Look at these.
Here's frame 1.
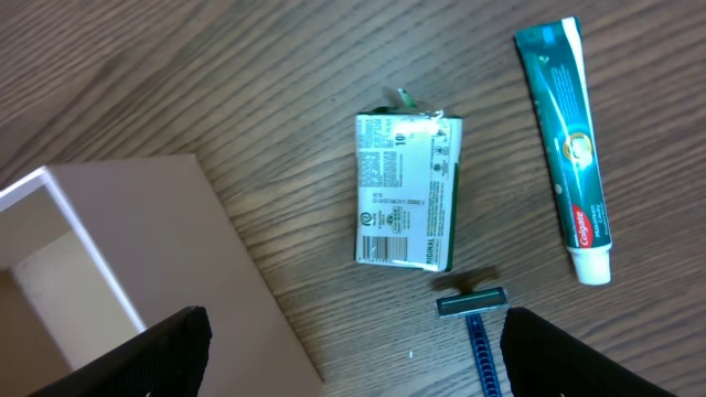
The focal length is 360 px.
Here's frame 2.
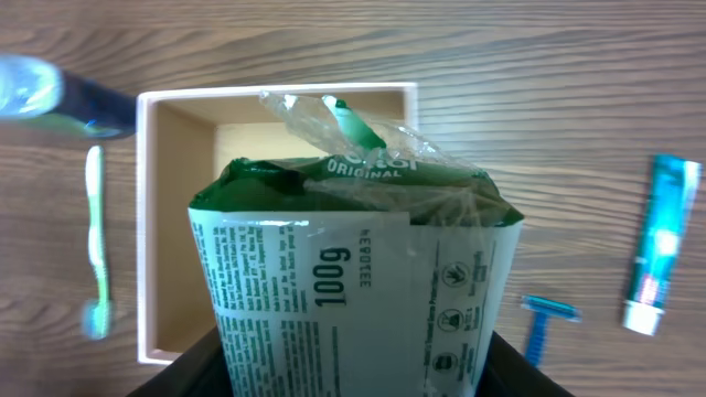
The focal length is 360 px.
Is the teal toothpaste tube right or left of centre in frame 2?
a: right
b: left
a
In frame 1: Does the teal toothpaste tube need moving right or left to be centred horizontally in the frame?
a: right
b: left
b
